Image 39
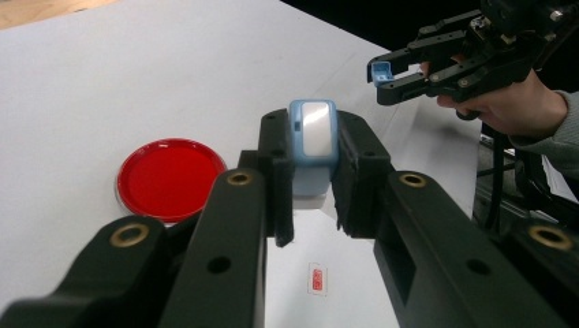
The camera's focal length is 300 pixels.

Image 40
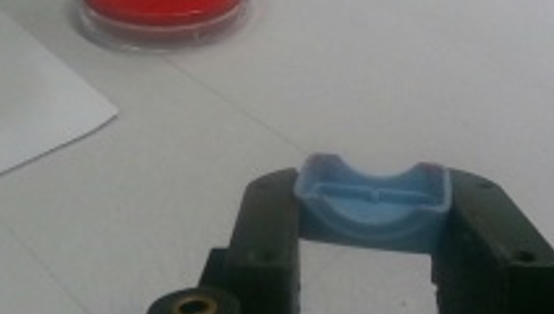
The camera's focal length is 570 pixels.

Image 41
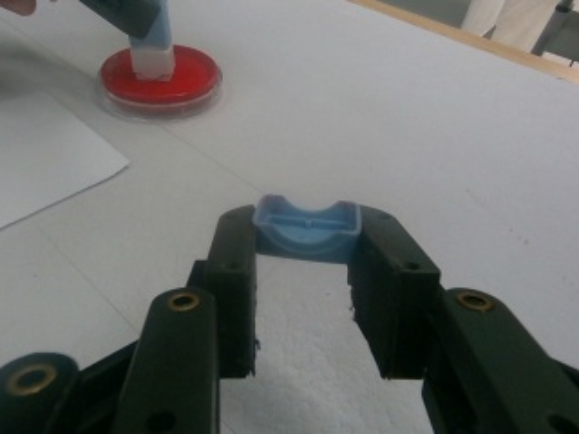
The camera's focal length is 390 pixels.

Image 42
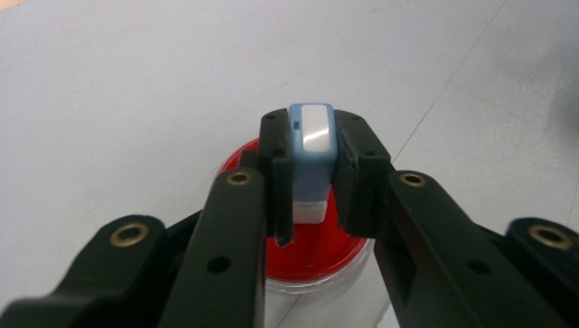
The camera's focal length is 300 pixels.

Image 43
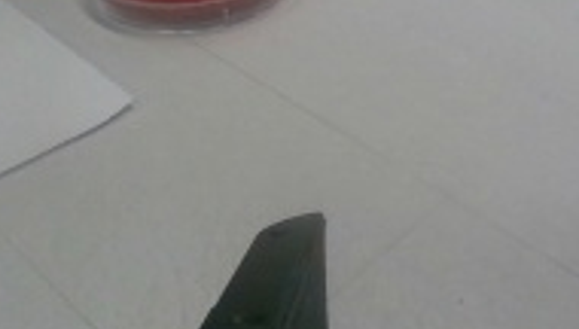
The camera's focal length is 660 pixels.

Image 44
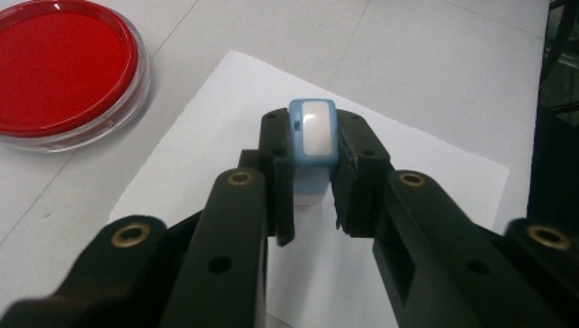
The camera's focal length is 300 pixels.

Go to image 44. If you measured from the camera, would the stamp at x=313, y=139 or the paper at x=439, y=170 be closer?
stamp

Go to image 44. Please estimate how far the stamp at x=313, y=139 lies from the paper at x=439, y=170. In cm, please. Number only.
7.7

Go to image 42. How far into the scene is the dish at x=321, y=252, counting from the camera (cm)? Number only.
12.6

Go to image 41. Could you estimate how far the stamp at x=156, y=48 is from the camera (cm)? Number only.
23.1

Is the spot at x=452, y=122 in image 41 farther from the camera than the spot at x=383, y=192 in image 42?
Yes.

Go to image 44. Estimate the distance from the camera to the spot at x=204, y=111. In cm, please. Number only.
14.5

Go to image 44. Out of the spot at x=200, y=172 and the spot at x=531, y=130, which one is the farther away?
spot at x=531, y=130

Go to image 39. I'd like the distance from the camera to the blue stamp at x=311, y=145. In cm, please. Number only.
10.0

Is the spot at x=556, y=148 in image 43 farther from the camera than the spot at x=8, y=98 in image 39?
No.

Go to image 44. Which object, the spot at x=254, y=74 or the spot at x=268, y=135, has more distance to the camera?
spot at x=254, y=74

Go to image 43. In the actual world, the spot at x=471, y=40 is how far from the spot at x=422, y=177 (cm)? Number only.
7.6

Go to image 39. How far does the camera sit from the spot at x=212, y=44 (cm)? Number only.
37.3

